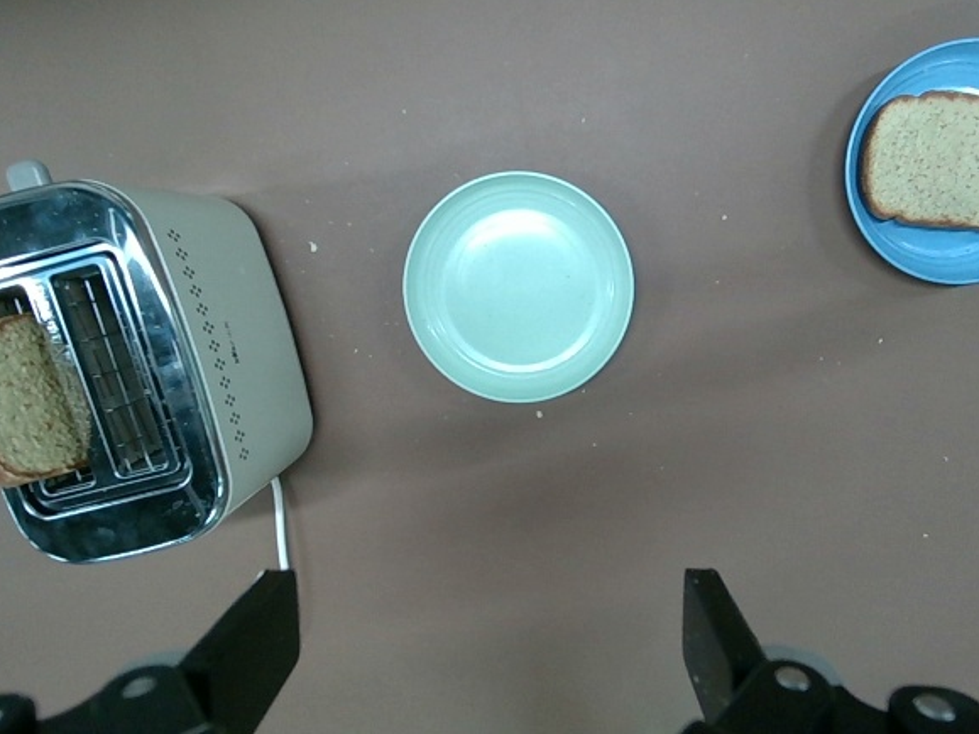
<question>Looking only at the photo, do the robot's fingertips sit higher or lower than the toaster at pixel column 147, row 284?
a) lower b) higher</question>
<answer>a) lower</answer>
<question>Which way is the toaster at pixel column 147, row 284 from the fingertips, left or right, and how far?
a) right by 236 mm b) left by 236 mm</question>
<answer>b) left by 236 mm</answer>
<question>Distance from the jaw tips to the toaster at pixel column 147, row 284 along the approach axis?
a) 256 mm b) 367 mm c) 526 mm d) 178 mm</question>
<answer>a) 256 mm</answer>
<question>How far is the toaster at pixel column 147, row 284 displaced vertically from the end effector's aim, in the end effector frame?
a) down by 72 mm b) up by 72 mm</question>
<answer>b) up by 72 mm</answer>
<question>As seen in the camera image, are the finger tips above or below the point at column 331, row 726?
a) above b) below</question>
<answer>a) above</answer>
